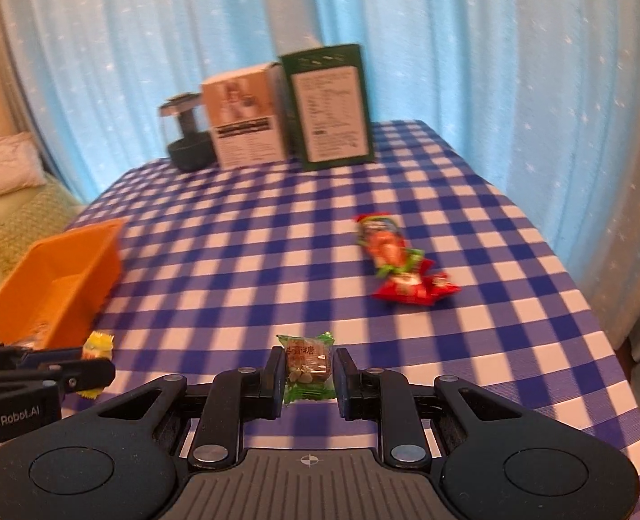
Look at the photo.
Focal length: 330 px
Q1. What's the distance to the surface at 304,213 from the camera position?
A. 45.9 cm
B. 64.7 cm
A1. A. 45.9 cm

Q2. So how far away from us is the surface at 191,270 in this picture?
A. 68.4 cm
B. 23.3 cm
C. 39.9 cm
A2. C. 39.9 cm

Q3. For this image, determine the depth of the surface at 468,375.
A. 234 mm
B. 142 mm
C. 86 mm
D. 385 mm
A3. A. 234 mm

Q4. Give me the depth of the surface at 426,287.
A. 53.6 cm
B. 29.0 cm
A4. B. 29.0 cm

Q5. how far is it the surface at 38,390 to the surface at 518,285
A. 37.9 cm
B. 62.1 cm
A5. A. 37.9 cm

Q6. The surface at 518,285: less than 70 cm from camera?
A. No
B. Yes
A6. B. Yes

